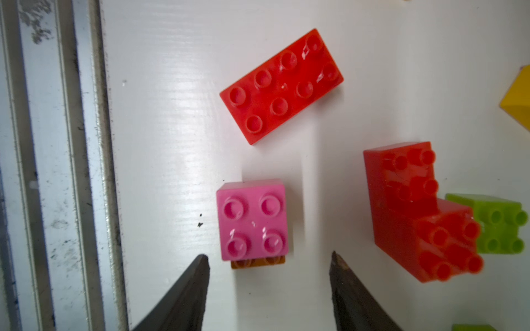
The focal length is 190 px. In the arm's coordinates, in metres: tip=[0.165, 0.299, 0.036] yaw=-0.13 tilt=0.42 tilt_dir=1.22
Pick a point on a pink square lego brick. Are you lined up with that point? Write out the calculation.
Pink square lego brick: pixel (251, 202)
Going straight down, the gripper lands at: (265, 240)
Error right in the image ≈ -0.010 m
Error up in the image ≈ 0.033 m
Image right, in the arm's axes = (cos(yaw), sin(yaw)) = (cos(-0.13), sin(-0.13)) = (0.992, -0.130)
Image up, in the arm's axes = (-sin(yaw), cos(yaw)) = (0.130, 0.992)
Move = error right × image right + error up × image up = -0.010 × (0.992, -0.130) + 0.033 × (0.130, 0.992) = (-0.006, 0.034) m
Goal = tip + move = (0.165, 0.299) + (-0.006, 0.034) = (0.159, 0.333) m
Distance to move = √((-0.006)² + 0.034²) = 0.035 m
Lined up (within 0.02 m)? 0.035 ≥ 0.02, so no
